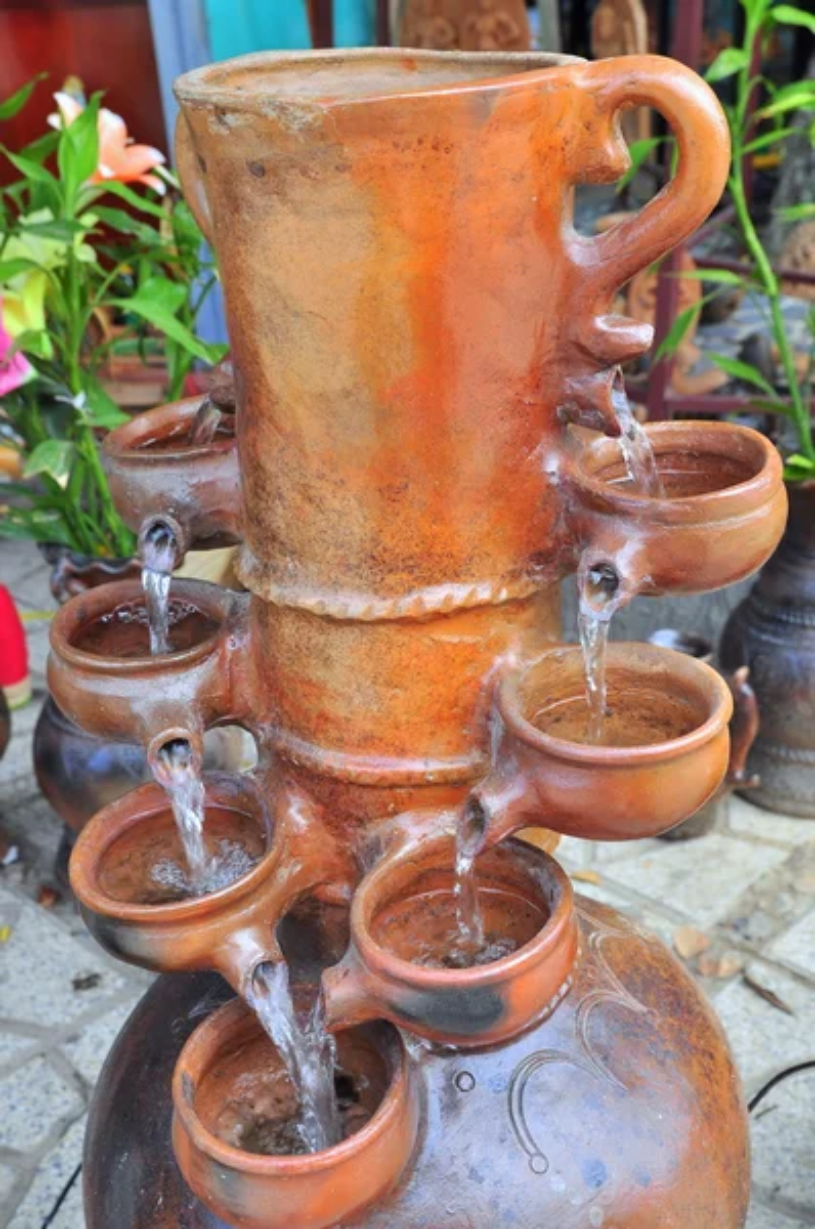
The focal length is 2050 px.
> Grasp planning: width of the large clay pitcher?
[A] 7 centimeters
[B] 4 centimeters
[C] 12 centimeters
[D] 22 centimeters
[D] 22 centimeters
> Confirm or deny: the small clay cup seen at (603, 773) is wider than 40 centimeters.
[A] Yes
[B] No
[B] No
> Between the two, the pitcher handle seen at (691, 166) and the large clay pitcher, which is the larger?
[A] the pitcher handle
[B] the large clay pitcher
[B] the large clay pitcher
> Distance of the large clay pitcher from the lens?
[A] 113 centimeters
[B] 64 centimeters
[A] 113 centimeters
